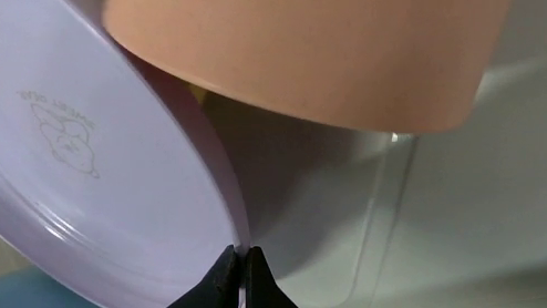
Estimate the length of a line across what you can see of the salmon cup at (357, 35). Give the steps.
Actual span: about 7.9 cm
Edges: (112, 35), (497, 35)
Apparent span = 497 - 112 = 385 px
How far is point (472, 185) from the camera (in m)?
0.130
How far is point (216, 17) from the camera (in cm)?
7.2
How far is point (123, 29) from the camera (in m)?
0.089
